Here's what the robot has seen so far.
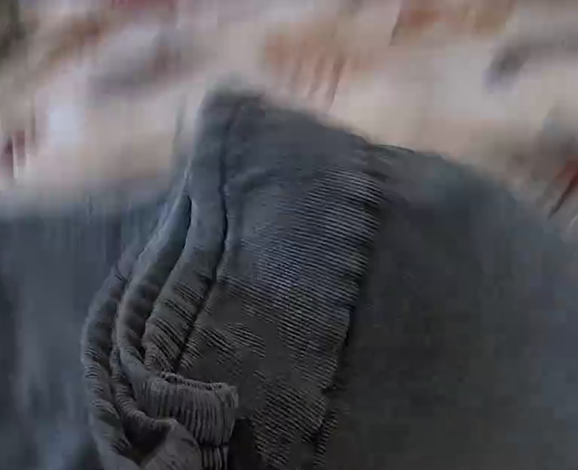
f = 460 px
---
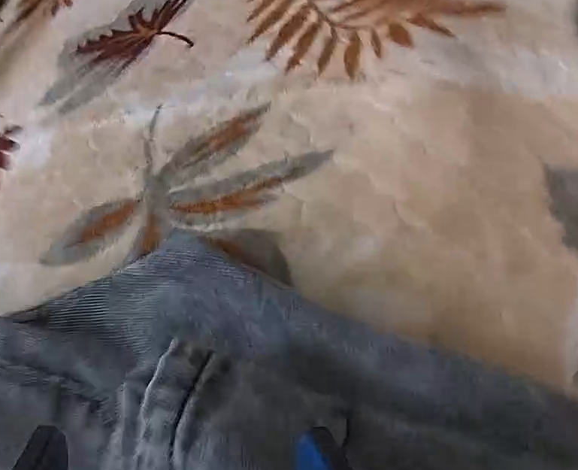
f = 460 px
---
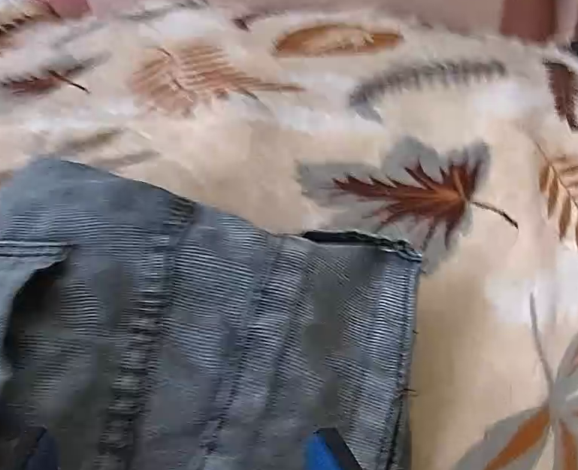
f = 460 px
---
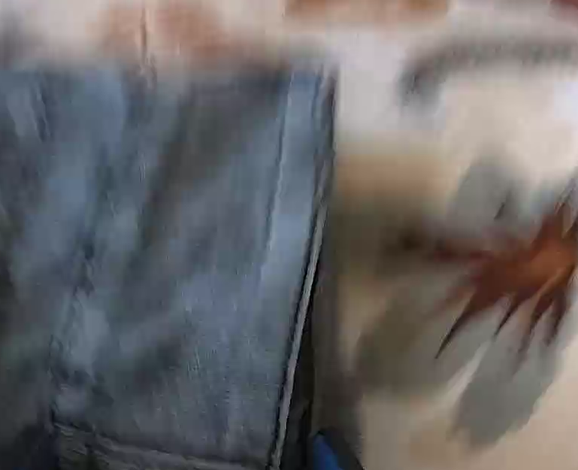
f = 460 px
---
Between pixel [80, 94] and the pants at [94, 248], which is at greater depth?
Pixel [80, 94]
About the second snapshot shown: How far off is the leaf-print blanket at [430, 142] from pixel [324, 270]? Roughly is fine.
About 7 cm
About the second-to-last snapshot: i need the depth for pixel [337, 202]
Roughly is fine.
About 30 cm
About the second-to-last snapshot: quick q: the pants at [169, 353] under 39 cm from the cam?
Yes
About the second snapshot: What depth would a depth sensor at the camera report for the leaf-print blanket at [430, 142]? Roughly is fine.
About 20 cm
